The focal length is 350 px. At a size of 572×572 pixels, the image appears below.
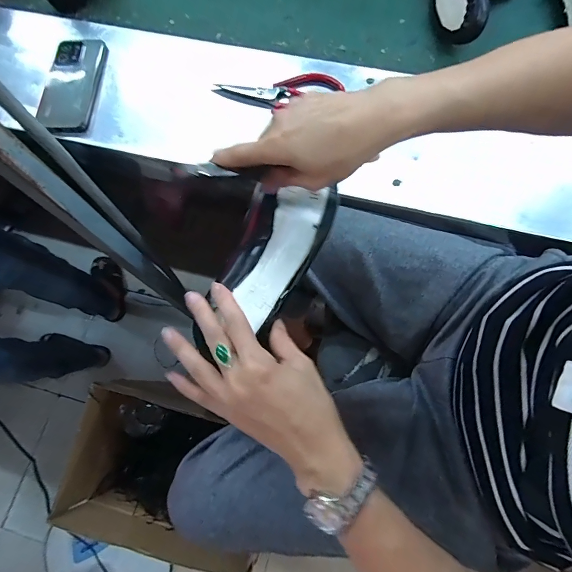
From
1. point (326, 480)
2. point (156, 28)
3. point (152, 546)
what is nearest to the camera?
point (326, 480)

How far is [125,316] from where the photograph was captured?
4.085ft

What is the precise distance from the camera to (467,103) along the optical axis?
24.9 centimetres

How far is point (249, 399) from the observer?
24.6cm

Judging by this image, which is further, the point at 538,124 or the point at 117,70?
the point at 117,70

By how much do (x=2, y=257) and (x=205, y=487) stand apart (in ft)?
2.26

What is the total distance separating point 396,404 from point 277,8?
670 millimetres

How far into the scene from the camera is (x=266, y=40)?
609 mm

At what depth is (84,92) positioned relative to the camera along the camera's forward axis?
55.7 centimetres

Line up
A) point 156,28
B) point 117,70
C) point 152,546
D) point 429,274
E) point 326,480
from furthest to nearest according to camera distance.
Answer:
1. point 152,546
2. point 156,28
3. point 117,70
4. point 429,274
5. point 326,480

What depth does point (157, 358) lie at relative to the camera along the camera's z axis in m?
1.17

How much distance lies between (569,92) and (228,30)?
0.56 meters

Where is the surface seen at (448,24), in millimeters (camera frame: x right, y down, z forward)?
(260, -417, 560)

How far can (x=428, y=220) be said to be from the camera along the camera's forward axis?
480 millimetres

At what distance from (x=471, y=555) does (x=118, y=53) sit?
32.76 inches

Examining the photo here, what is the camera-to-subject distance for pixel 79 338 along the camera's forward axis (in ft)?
4.02

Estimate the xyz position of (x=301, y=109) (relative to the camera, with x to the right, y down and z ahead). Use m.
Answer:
(0.012, -0.138, 0.274)

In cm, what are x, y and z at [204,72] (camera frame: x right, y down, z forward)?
(-12.7, -33.2, 54.6)

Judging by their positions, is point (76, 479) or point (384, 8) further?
point (76, 479)

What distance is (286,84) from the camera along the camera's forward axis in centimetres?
53.3

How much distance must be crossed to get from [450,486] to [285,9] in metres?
0.75

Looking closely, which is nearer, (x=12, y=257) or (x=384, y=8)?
(x=384, y=8)

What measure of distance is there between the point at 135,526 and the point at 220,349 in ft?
2.55
